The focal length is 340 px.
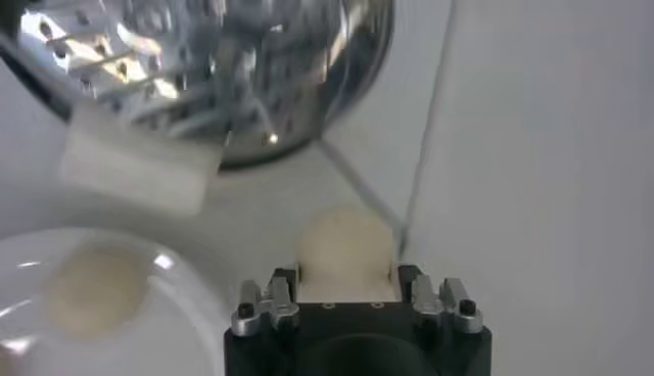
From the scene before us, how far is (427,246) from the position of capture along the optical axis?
1.520 ft

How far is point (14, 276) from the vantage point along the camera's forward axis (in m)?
0.292

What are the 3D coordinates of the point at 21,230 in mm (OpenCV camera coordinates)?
(-283, 33, 307)

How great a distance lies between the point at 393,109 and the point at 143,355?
44.3 centimetres

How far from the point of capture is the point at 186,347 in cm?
34.2

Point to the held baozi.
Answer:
(344, 248)

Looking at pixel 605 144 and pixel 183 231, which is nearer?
pixel 183 231

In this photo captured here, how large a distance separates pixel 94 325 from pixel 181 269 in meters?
0.089

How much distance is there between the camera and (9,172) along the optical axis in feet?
1.020

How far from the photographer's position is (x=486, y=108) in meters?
0.460

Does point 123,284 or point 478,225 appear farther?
point 478,225

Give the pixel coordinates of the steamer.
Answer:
[235, 71]

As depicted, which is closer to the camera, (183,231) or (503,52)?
(183,231)

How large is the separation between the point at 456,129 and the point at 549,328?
0.294 meters

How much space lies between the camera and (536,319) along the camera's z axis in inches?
16.85

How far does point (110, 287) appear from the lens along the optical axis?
322mm

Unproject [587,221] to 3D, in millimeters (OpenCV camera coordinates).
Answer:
(377, 39, 488)

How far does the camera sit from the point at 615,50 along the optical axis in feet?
1.563

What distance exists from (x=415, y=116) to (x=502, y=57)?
5.56 inches
